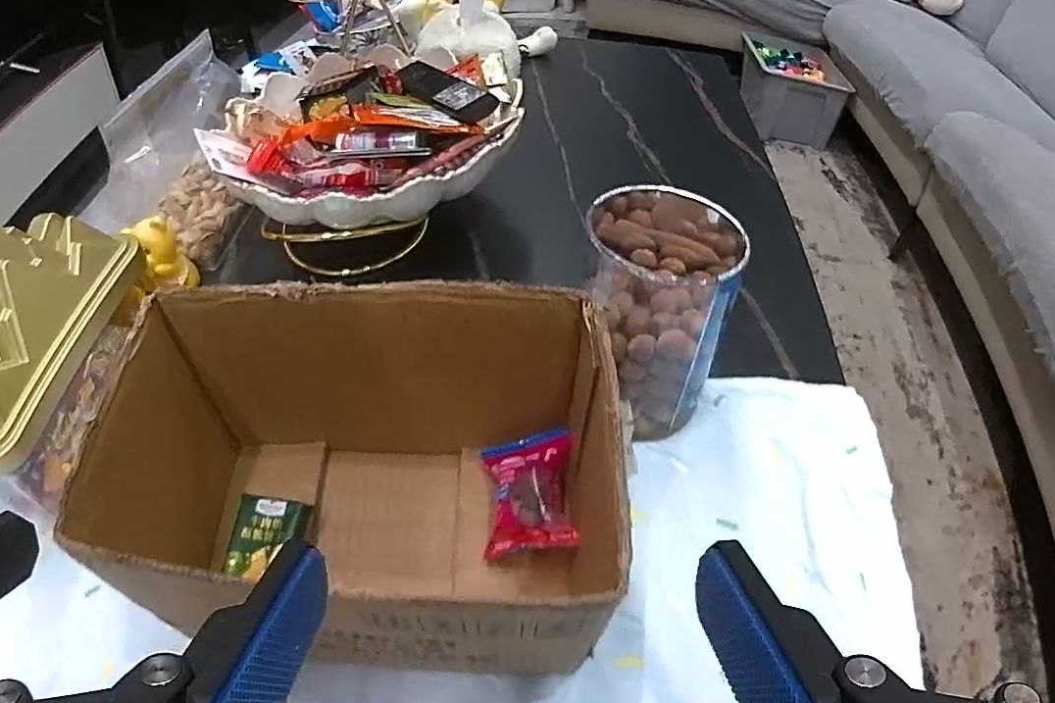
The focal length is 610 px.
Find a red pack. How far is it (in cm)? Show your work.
Position in the image: (527, 470)
Edges: (523, 439), (532, 549)
Apparent span = √((532 − 523)² + (549 − 439)²) = 110 px
Actual span ≈ 6.4 cm
Depth = focal length × actual span ÷ apparent span = 610 × 6.4 ÷ 110 = 35.5 cm
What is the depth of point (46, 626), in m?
0.30
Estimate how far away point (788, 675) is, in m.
0.07
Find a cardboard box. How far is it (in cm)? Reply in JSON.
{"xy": [358, 403], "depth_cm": 34.7}
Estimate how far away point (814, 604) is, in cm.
32.9
